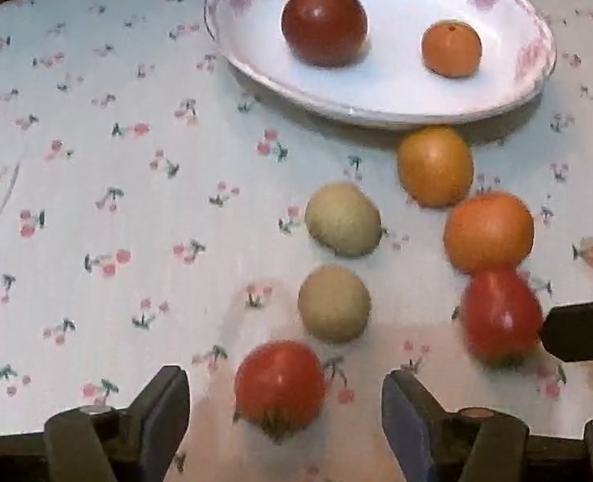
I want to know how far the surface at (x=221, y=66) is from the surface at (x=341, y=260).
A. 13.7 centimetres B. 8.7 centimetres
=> A
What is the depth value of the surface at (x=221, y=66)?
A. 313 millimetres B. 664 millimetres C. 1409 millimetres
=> A
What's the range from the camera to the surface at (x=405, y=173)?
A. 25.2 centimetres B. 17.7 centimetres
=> A
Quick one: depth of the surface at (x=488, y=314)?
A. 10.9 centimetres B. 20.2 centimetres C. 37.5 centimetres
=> B
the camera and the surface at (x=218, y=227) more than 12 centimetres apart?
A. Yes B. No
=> A
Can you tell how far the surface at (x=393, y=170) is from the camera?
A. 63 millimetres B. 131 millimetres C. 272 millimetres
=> C
